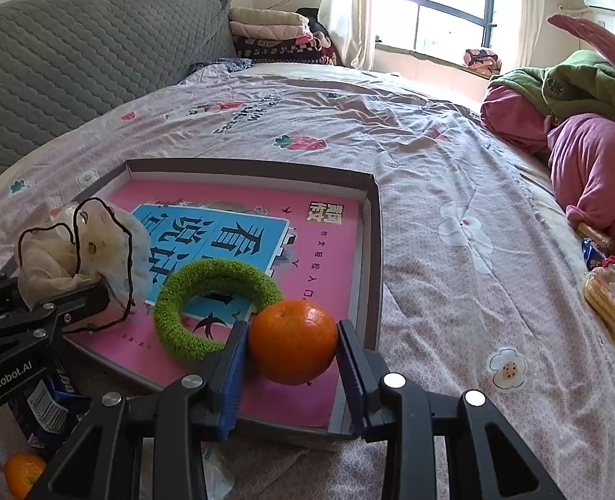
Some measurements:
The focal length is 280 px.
Where along the depth axis is point column 263, row 37, counting from the camera? Report lengths in millimeters. Number only.
1395
In three-dimensional space, how far apart are point column 262, row 401 and point column 200, row 64? Report lengths in millimeters. Number only.
1461
Compared with point column 262, row 401, is point column 200, row 64 closer to the camera? True or false?
false
